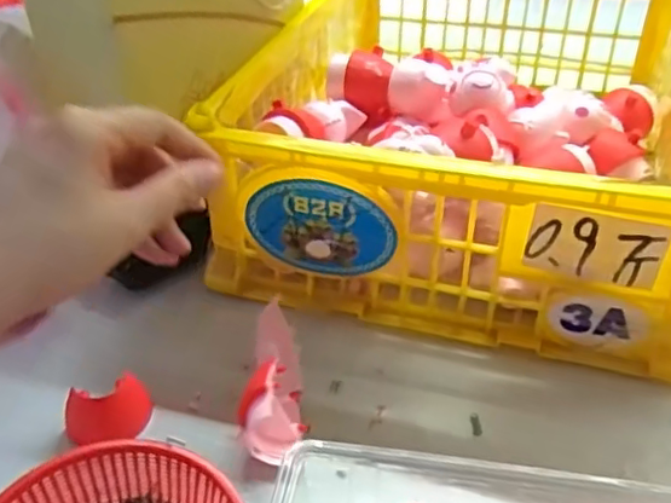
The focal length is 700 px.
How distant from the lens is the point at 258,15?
553mm

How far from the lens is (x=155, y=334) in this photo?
0.552 meters

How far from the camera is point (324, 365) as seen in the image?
480 mm

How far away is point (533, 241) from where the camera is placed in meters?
0.442

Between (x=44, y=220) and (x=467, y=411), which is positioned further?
(x=467, y=411)

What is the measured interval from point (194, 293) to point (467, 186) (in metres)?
0.250

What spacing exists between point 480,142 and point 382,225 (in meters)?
0.096

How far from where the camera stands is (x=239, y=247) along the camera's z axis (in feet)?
1.698

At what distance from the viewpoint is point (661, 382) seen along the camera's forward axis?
1.532ft

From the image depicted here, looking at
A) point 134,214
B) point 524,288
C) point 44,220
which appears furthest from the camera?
point 524,288

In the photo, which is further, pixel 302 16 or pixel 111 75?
pixel 302 16

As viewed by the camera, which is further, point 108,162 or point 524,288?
point 524,288

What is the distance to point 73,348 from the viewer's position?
1.716ft

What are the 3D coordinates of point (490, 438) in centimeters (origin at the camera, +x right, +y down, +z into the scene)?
(9.4, 11.4, 43.0)

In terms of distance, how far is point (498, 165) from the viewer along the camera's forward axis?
1.372 feet

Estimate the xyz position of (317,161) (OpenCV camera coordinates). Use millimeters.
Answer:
(-12, -58, 448)

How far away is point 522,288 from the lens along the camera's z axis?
468 millimetres

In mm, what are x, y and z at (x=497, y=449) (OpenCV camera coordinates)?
(97, 118, 424)

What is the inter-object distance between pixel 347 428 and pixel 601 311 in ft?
0.599

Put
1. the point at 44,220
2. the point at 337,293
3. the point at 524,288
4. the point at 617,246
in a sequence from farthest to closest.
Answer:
the point at 337,293, the point at 524,288, the point at 617,246, the point at 44,220

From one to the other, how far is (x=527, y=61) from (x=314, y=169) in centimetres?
45.0

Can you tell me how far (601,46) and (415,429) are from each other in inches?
20.91

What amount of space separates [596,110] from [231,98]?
318 mm
